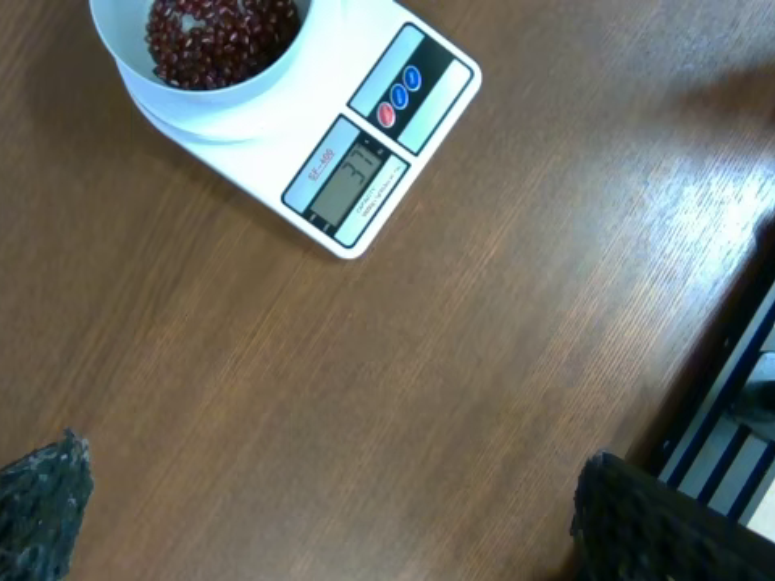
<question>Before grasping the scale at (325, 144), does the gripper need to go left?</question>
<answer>Yes.</answer>
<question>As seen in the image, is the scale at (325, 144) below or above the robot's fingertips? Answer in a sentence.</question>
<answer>The scale at (325, 144) appears above the robot's fingertips in the image.</answer>
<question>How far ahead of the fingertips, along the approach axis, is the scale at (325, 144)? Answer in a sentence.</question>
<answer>Along the gripper's pointing direction, the scale at (325, 144) lies ahead of the fingertips by 27 cm.</answer>
